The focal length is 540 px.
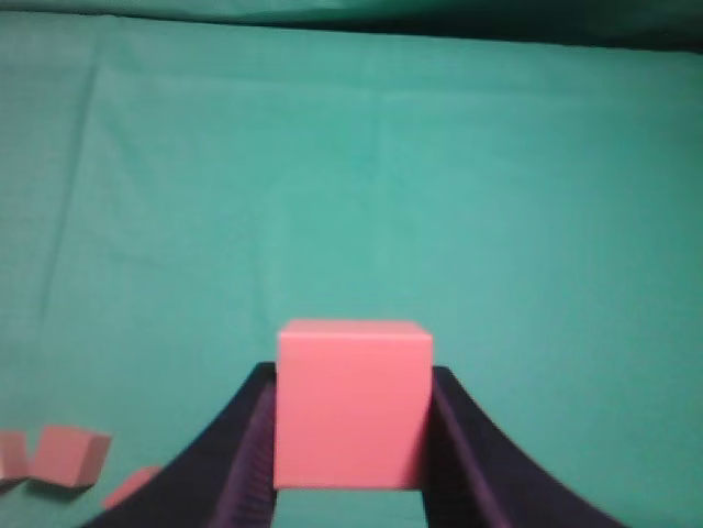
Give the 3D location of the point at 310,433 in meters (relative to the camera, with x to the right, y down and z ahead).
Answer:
(-0.009, 0.038, 0.107)

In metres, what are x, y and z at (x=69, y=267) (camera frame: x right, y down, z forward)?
(-0.208, 0.017, 0.397)

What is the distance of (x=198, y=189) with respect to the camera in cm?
41.3

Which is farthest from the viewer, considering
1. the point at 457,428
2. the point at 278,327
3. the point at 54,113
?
the point at 54,113

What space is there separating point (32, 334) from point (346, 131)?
27.2 cm

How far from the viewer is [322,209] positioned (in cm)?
40.6

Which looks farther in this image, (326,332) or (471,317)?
(471,317)

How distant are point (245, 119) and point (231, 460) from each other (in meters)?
0.381

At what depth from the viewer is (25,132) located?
433 mm

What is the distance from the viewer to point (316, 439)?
10.7 cm

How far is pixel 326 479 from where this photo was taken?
0.107m

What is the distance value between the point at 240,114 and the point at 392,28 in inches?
5.86

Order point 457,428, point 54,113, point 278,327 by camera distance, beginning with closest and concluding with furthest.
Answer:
point 457,428 < point 278,327 < point 54,113

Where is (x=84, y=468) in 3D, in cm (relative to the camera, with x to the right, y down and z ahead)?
(-16.4, 13.6, 33.1)

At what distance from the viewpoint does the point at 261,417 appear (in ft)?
0.315

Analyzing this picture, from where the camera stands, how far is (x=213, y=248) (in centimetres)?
39.8

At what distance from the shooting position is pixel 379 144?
0.422 meters

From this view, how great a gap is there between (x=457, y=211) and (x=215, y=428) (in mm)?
335

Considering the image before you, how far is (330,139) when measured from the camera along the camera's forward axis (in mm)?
425

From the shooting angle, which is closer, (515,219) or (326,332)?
(326,332)

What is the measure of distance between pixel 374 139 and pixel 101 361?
25.5cm

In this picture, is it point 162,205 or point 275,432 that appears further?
point 162,205

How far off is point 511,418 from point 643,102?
267mm
